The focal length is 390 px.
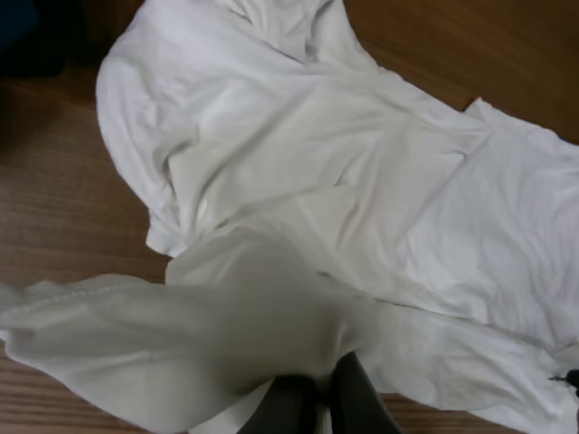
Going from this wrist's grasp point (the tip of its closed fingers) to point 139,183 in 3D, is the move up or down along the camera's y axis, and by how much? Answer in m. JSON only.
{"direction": "up", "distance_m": 0.058}

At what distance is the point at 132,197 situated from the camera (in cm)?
29.4

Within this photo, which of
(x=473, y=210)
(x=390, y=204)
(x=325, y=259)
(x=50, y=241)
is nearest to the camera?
(x=50, y=241)

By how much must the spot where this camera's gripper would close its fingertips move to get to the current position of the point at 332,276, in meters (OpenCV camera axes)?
(0.030, 0.018, 0.247)

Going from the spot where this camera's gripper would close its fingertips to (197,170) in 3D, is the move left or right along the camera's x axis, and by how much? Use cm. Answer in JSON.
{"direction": "left", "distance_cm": 7.7}

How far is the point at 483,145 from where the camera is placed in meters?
0.41

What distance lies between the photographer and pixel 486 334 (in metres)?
0.39

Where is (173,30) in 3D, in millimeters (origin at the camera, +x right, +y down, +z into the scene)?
(-86, -139, 299)

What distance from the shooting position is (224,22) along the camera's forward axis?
0.31 m

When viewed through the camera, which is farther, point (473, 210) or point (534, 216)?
point (534, 216)

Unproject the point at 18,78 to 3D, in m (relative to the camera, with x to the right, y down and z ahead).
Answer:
(-0.176, -0.091, 0.272)

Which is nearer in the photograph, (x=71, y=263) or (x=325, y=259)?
(x=71, y=263)

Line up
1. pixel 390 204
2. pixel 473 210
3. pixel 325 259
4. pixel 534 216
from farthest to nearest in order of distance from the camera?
pixel 534 216
pixel 473 210
pixel 390 204
pixel 325 259

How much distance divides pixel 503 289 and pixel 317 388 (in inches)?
15.85

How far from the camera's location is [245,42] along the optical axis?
12.42 inches

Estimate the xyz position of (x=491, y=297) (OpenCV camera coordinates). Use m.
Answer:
(0.213, 0.085, 0.392)

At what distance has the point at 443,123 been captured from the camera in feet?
1.26

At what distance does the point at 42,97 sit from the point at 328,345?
0.913 ft

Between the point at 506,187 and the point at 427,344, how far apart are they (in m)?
0.20

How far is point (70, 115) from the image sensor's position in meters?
0.28

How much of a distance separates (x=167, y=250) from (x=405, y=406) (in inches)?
10.68

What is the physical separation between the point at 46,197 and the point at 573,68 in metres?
0.60

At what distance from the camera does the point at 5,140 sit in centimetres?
26.9

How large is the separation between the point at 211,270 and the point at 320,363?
220mm

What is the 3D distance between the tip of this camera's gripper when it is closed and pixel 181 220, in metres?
0.22

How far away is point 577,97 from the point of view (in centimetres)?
48.0

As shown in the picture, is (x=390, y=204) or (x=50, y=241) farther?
(x=390, y=204)
